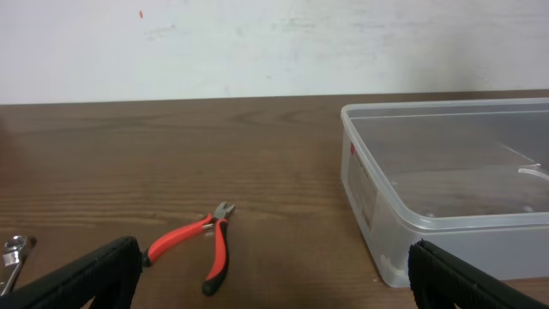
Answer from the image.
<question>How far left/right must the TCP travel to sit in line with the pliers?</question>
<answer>Estimate: 8.9cm left.</answer>
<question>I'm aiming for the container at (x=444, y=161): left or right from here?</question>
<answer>My answer: right.</answer>
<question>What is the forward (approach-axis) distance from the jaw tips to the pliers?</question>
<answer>15.7cm.</answer>
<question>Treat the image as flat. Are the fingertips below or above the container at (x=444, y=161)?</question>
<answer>The fingertips appear below the container at (x=444, y=161) in the image.</answer>
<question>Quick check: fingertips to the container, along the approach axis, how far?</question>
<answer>Approx. 27.3cm.</answer>
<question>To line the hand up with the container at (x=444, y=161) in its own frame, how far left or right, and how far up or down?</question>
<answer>Move 23.5cm right and 10.7cm down.</answer>
